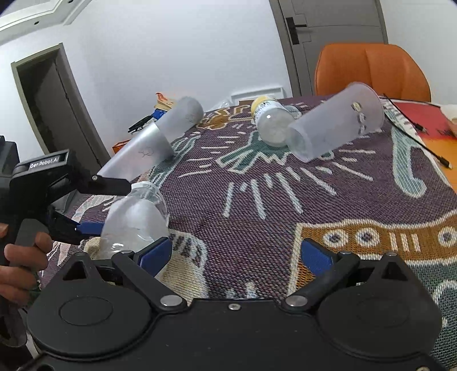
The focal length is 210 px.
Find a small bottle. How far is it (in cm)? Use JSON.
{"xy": [272, 119], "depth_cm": 30.7}
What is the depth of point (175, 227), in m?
0.243
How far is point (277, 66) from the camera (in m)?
1.494
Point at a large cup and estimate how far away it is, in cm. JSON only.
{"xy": [353, 114], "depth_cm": 24.4}
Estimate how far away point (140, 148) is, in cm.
35.5
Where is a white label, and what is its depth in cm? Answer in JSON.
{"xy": [265, 106], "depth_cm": 33.4}
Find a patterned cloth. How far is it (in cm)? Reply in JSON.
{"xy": [243, 204], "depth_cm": 24.4}
